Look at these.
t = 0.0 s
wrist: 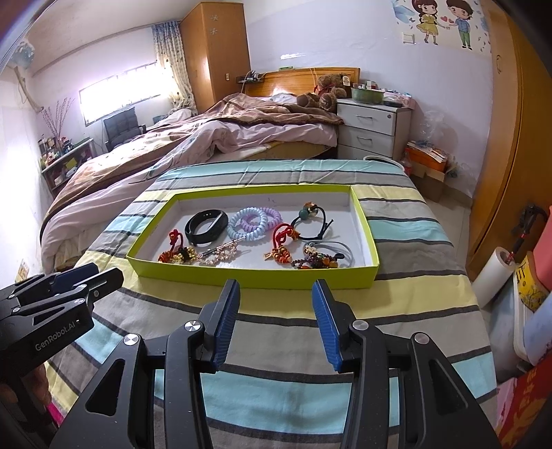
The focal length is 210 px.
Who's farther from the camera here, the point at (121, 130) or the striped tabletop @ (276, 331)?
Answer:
Of the point at (121, 130) and the striped tabletop @ (276, 331), the one with the larger depth is the point at (121, 130).
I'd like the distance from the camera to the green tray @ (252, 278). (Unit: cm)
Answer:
The z-distance from the camera to the green tray @ (252, 278) is 19 cm.
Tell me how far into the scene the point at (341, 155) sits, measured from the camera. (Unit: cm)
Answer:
The z-distance from the camera to the point at (341, 155) is 130 cm.
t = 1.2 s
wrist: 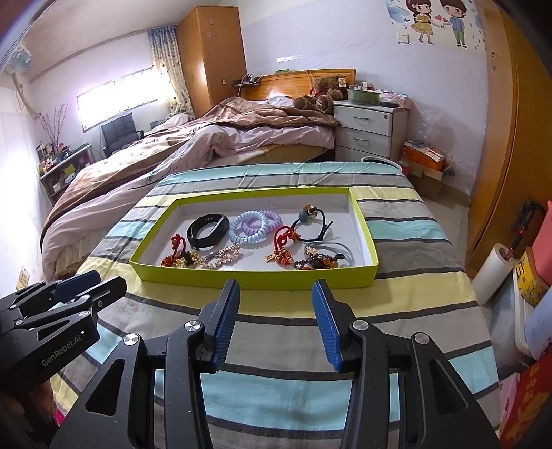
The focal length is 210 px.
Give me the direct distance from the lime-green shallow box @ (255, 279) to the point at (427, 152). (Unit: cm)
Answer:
The distance separating the lime-green shallow box @ (255, 279) and the point at (427, 152) is roughly 144 cm.
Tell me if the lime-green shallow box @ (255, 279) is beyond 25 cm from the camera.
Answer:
No
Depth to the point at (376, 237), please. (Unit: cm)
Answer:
The camera sees the point at (376, 237) at a depth of 25 cm.
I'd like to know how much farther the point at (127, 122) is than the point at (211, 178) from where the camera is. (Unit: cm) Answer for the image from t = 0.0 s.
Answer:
The difference in camera distance, the point at (127, 122) minus the point at (211, 178), is 147 cm.
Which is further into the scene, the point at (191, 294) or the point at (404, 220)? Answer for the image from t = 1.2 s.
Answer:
From the camera's viewpoint, the farther of the point at (191, 294) and the point at (404, 220) is the point at (404, 220).
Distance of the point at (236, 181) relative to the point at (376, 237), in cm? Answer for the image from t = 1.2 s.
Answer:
As the crow flies, the point at (376, 237) to the point at (236, 181) is 29 cm.
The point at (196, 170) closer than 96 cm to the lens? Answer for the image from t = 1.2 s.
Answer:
Yes
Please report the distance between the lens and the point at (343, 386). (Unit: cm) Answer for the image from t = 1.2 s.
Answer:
The point at (343, 386) has a depth from the camera of 13 cm.
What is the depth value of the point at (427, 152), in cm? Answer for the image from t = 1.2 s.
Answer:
The point at (427, 152) lies at roughly 105 cm from the camera.
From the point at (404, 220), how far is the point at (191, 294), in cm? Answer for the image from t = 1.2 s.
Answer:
The point at (191, 294) lies at a distance from the point at (404, 220) of about 30 cm.
